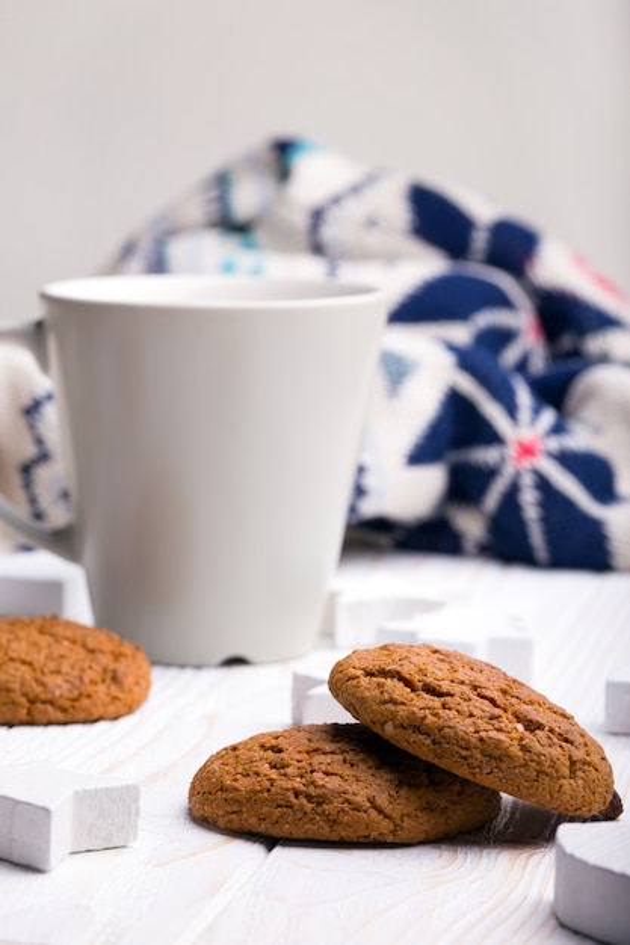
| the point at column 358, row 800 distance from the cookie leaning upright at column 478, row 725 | 2.8 cm |
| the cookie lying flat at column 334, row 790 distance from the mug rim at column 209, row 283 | 20.4 cm |
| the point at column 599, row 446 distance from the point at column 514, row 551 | 5.1 cm |
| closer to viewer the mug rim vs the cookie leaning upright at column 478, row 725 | the cookie leaning upright |
